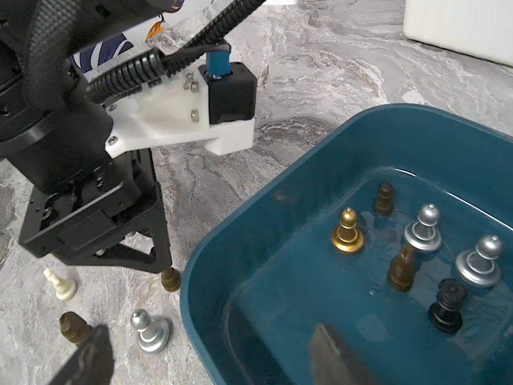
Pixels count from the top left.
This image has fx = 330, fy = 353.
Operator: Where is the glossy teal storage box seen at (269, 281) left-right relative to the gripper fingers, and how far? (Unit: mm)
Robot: Right by 42 mm.
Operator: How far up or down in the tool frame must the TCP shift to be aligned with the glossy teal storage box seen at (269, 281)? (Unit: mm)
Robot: Down by 114 mm.
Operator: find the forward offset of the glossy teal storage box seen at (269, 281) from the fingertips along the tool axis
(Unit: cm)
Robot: 13.1 cm.
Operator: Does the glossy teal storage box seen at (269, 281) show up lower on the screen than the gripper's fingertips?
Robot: No.
